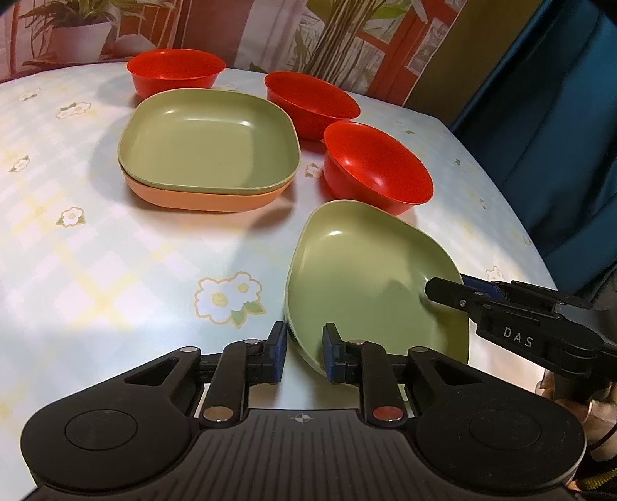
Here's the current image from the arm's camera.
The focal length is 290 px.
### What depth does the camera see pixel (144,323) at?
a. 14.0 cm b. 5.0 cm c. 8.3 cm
a

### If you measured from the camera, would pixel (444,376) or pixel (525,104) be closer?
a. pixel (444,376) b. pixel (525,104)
a

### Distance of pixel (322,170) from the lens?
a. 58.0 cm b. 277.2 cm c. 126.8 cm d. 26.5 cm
d

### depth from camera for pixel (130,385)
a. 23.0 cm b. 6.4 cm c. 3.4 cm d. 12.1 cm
b

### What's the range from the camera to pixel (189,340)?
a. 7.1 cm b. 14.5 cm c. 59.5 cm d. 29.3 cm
b

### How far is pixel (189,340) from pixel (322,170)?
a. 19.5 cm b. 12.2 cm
a

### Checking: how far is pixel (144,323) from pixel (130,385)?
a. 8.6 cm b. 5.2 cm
a

